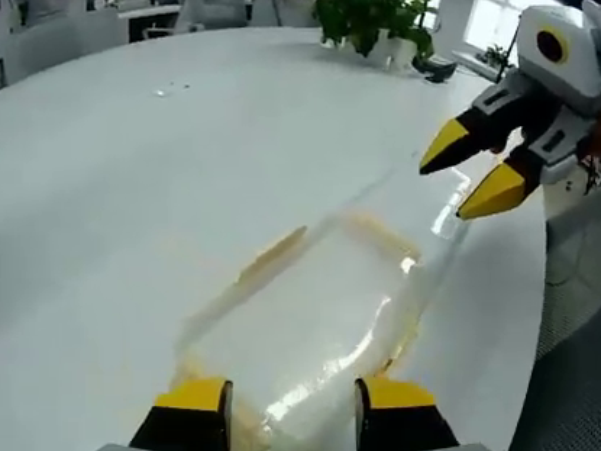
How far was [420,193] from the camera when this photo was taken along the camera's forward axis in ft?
1.066

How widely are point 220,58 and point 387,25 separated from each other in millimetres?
442

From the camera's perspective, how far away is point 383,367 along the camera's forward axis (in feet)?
0.565

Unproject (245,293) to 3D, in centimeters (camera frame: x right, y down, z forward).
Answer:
(-3.7, 4.5, 20.0)

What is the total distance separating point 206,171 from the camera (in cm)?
29.3

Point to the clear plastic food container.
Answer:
[325,319]

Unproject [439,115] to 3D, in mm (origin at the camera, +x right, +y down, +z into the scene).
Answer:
(286, -231, 563)

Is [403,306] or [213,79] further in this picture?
[213,79]

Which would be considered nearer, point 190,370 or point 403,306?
point 190,370

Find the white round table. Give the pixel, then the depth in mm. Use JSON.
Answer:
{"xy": [115, 174], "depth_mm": 273}

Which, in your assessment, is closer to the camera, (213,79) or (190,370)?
(190,370)

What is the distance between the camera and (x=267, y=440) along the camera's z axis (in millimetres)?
132

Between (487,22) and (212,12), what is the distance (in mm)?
4460

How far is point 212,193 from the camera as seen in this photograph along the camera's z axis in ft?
0.886

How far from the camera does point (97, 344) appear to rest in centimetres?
15.1

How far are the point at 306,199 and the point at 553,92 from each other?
241mm

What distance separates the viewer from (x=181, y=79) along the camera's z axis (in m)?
0.503

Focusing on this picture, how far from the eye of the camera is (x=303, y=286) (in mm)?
211

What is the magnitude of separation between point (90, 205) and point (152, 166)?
0.262 ft
